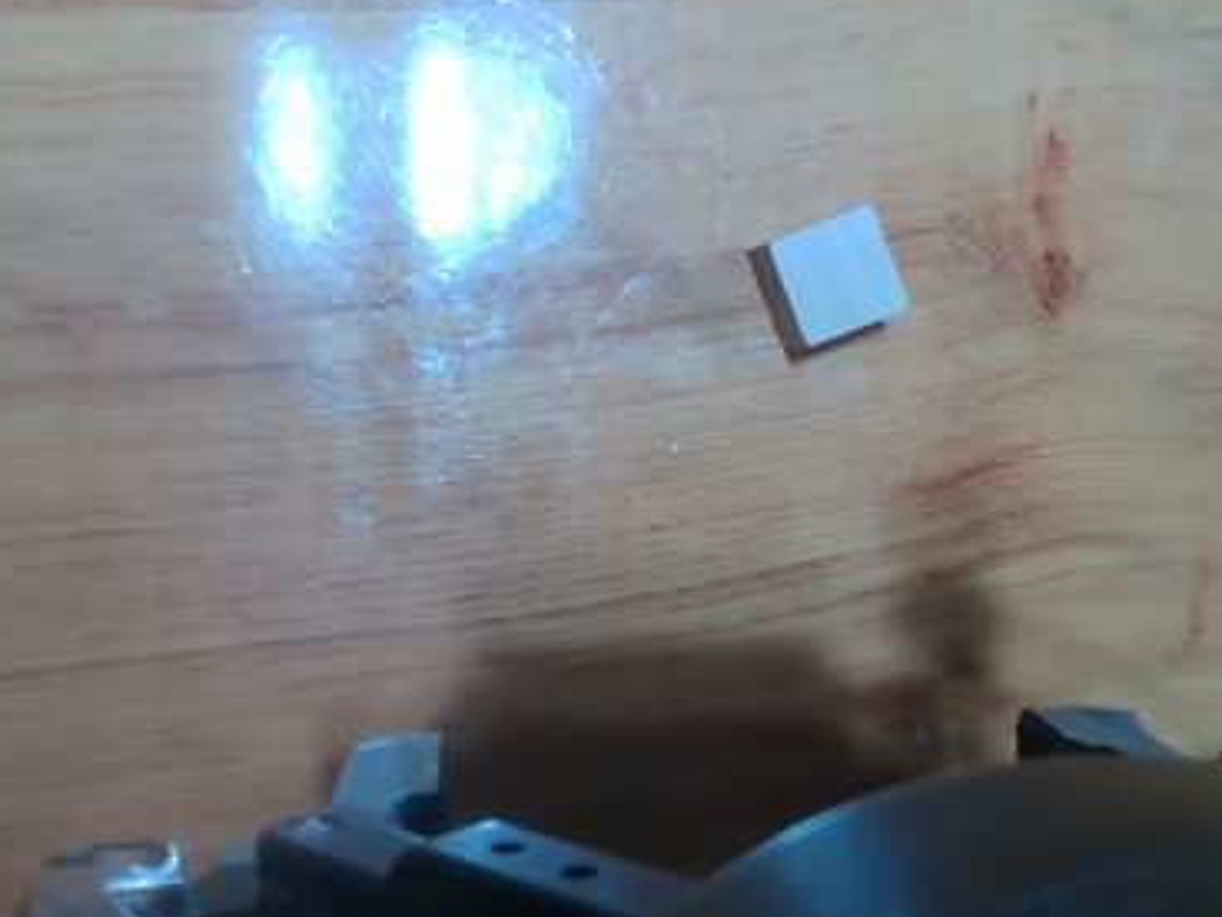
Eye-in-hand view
How wide does the hand have to open to take the small block at (831,260)?
29 mm
The small block at (831,260) — depth?
399 mm
